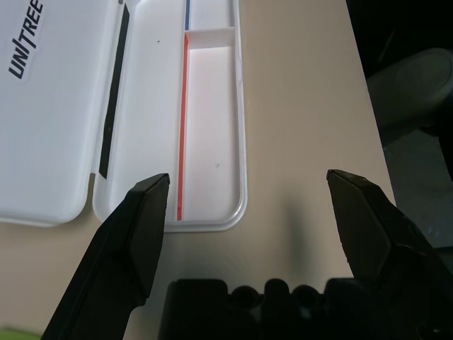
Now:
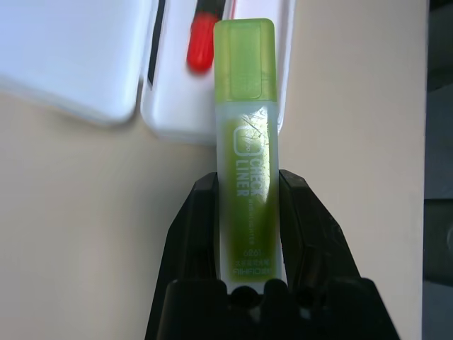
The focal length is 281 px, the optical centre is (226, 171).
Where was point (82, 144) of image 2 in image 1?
[27, 251]
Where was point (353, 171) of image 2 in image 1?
[327, 242]
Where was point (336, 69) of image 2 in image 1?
[291, 140]
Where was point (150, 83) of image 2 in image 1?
[103, 176]
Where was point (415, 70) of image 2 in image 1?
[365, 133]
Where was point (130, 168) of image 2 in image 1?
hidden
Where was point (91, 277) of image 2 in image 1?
out of view
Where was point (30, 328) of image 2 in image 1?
out of view
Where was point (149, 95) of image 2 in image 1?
[103, 186]
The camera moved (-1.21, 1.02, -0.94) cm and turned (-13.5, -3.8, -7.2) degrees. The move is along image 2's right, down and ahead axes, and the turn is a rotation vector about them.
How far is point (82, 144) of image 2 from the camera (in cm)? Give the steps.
Match in image 1: (27, 251)
Lens distortion: small
Corrected for the turn = (27, 251) rotated by (13.5, 3.8, 7.2) degrees = (55, 159)
Disparity in x = 55 − 82 = -27 px
Pixels from centre = 55 − 226 = -171 px
Depth = (focal length × move right − pixels from centre × move ahead) ÷ disparity = (281 × (-1.21) − (-171) × (-0.94)) ÷ (-27) = (-340.01 − 160.74) ÷ (-27) = -500.75 ÷ (-27) = 18.5 cm
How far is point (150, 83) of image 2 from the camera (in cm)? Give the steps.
Match in image 1: (103, 176)
Lens distortion: small
Corrected for the turn = (103, 176) rotated by (13.5, 3.8, 7.2) degrees = (126, 95)
Disparity in x = 126 − 150 = -24 px
Pixels from centre = 126 − 226 = -100 px
Depth = (focal length × move right − pixels from centre × move ahead) ÷ disparity = (281 × (-1.21) − (-100) × (-0.94)) ÷ (-24) = (-340.01 − 94) ÷ (-24) = -434.01 ÷ (-24) = 18.1 cm
